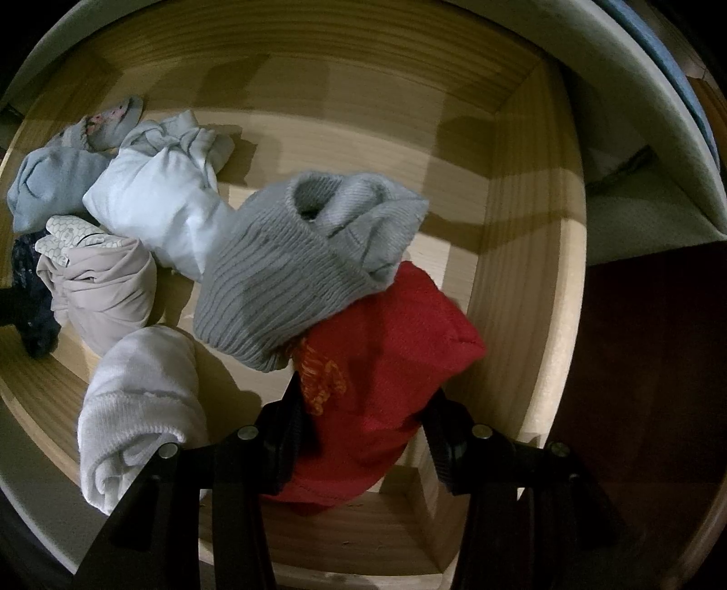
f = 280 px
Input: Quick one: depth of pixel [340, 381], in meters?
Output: 0.096
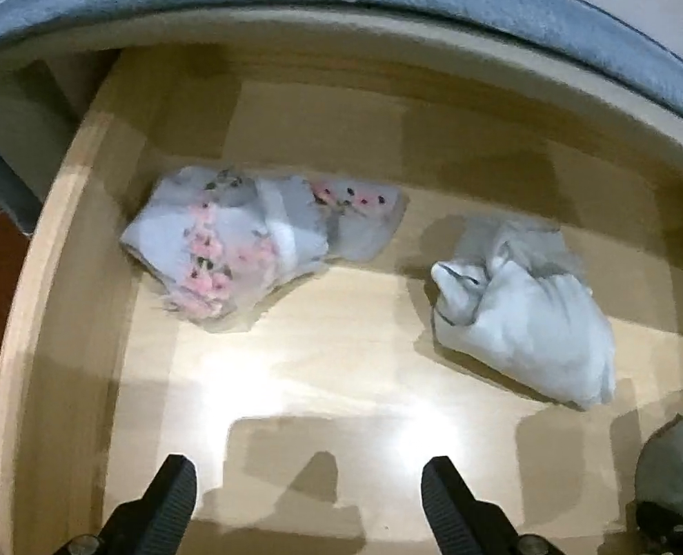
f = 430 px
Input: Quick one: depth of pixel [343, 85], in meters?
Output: 0.264
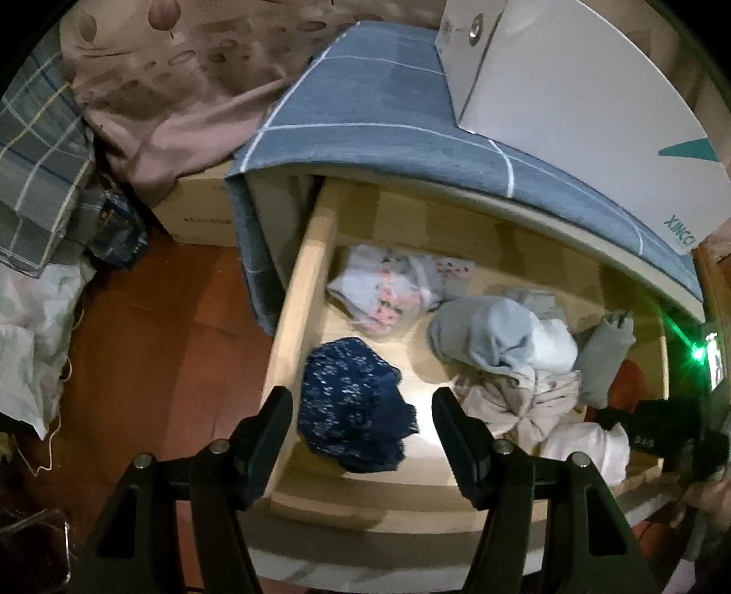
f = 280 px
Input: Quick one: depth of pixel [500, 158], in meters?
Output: 0.119
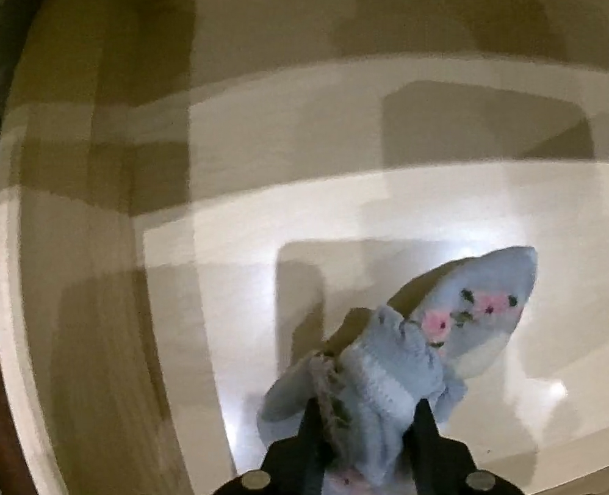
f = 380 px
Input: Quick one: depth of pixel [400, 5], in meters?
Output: 0.150
